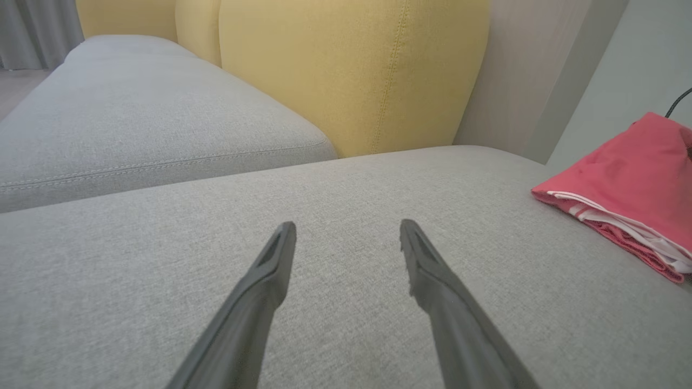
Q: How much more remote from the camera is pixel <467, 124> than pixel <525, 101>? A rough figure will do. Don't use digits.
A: eleven centimetres
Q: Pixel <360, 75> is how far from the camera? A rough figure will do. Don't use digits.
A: fifty-one centimetres
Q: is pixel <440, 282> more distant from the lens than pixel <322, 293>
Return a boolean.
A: false
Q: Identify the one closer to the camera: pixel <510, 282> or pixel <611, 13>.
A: pixel <510, 282>
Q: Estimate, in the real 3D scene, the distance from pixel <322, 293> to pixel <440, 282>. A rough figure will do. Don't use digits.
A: nine centimetres
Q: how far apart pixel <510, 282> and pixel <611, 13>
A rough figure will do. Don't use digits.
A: seventy-four centimetres
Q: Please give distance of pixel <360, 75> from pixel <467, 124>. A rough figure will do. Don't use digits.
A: thirty-four centimetres
